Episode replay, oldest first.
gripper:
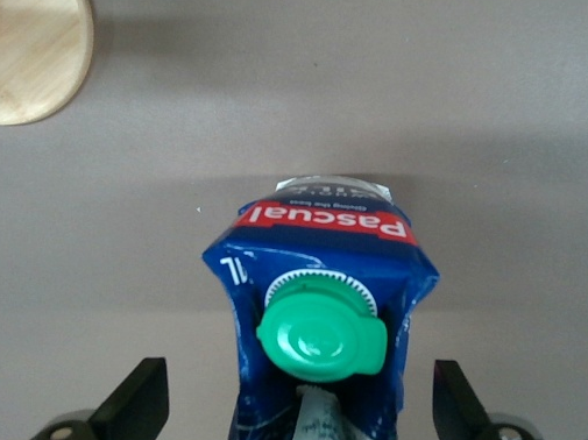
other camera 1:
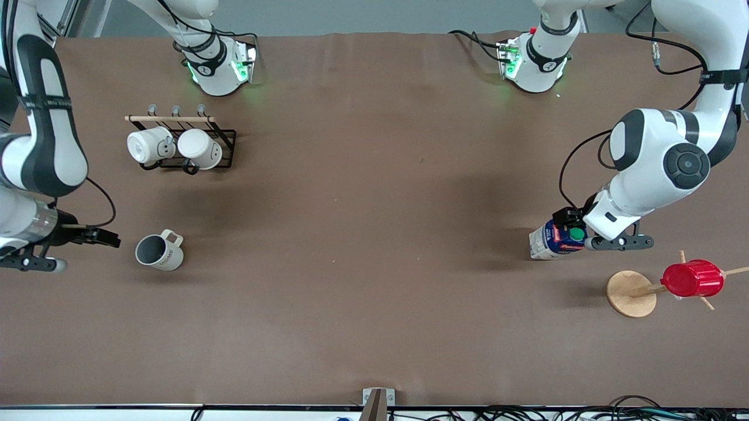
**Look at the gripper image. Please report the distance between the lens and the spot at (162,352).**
34.4 cm

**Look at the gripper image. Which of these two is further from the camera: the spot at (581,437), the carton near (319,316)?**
the spot at (581,437)

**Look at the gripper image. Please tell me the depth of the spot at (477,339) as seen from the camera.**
32.1 cm

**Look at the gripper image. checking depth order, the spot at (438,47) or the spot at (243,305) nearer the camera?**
the spot at (243,305)

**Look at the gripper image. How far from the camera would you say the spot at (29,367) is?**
35.5 cm

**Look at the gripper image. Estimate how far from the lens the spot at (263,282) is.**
12.9 cm

